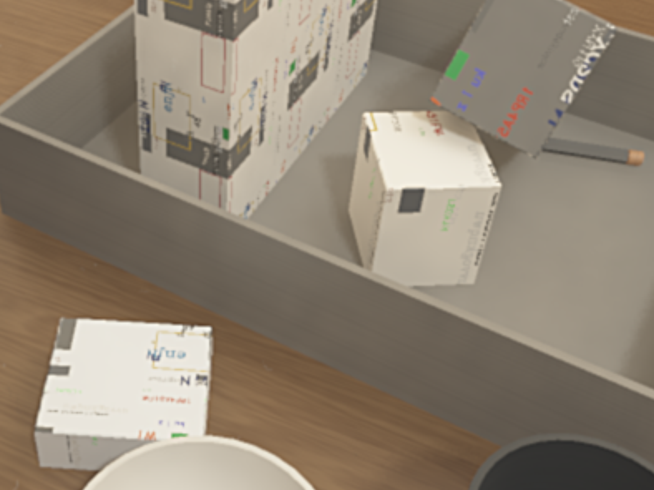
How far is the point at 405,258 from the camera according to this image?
576mm

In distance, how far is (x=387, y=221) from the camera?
0.55m

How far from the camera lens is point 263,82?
1.845ft

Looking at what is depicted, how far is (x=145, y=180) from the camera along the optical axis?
1.737 ft

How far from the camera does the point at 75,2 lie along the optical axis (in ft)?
2.62

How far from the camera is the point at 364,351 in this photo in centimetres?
52.6

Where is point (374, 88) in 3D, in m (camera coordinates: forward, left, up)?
(0.737, -0.034, 0.114)

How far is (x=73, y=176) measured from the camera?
552mm

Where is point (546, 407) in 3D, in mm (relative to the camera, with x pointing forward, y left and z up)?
(490, -102, -76)

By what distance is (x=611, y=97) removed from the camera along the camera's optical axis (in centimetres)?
71.3

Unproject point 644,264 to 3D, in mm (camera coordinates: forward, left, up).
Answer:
(626, -187, -12)

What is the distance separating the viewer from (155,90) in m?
0.55
